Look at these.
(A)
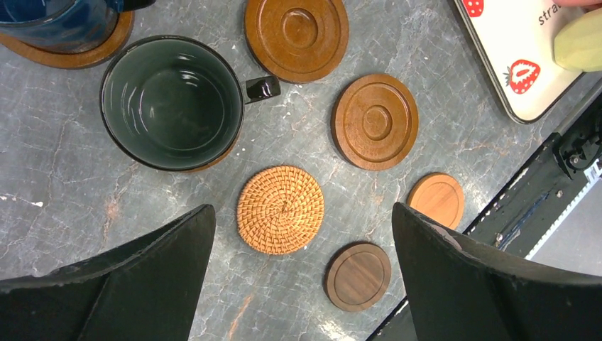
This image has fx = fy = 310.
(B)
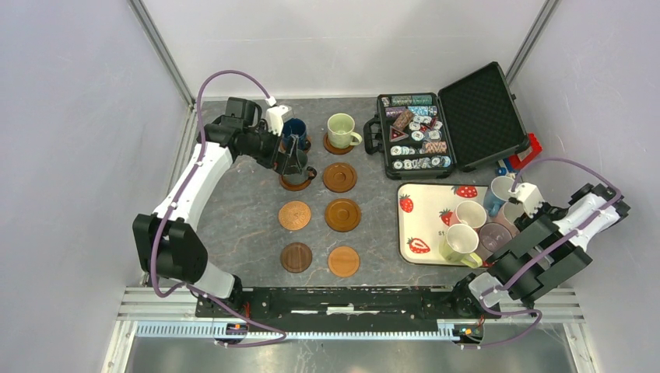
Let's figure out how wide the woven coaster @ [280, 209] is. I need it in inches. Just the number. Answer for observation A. 3.8
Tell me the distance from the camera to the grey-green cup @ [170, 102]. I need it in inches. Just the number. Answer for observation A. 11.0
